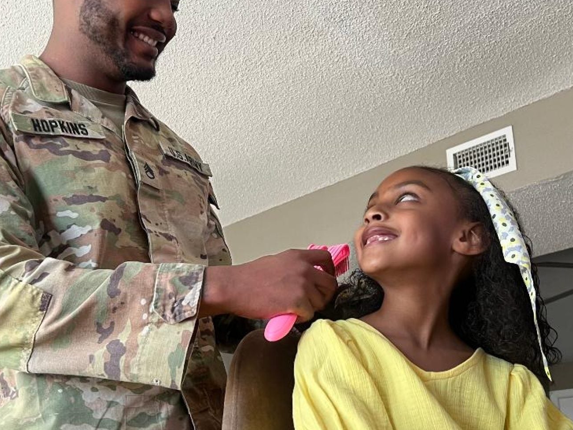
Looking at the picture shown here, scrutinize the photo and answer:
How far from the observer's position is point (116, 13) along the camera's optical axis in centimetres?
122

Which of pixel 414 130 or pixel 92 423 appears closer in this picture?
pixel 92 423

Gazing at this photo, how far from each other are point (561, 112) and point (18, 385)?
2295 mm

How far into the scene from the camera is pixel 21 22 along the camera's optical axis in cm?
242

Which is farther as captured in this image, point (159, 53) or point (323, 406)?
point (159, 53)

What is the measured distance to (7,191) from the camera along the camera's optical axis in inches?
37.1

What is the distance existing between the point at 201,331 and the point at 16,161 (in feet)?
1.21

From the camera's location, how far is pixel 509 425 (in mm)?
1152

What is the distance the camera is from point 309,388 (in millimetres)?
1045

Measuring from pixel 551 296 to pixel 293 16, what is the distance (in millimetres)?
4238

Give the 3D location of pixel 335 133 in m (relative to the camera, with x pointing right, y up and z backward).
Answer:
(0.21, 0.34, -3.07)

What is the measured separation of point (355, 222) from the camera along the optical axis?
3.34 m

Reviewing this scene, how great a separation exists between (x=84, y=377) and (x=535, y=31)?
1.99 meters

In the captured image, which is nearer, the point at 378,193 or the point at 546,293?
the point at 378,193

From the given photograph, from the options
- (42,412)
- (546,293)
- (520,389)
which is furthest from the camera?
(546,293)

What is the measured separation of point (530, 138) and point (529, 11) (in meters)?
0.60

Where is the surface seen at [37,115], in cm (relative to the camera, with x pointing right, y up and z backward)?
(-36, 14, -106)

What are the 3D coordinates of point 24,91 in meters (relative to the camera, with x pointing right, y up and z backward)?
(-0.39, 0.19, -1.10)

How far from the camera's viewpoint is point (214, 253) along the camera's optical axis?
1317 millimetres

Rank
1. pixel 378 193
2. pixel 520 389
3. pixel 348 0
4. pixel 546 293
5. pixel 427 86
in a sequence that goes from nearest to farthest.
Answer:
pixel 520 389
pixel 378 193
pixel 348 0
pixel 427 86
pixel 546 293

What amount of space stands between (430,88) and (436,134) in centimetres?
36

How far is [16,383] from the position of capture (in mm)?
932

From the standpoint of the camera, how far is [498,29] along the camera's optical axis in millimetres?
2391
